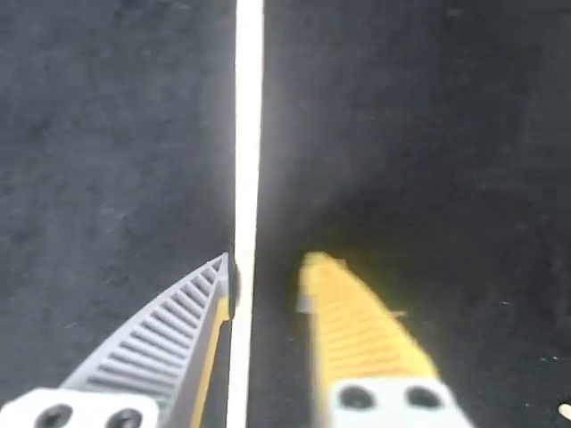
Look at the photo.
Input: Find the distance between the spot at pixel (213, 90) and the camera.
Output: 10.9 centimetres
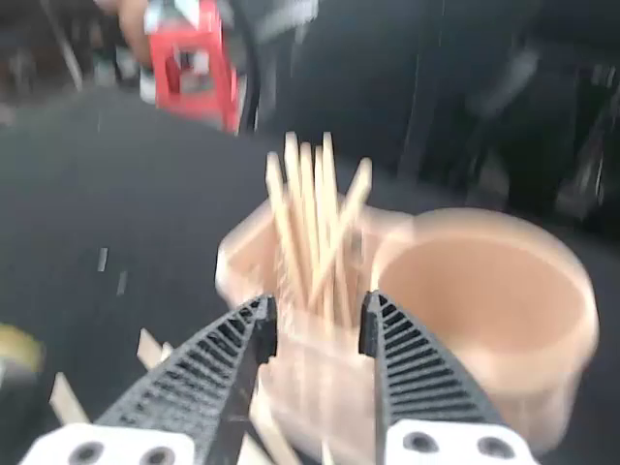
Input: Find the distance between the spot at pixel (22, 294) and the camera.
Output: 37.1 centimetres
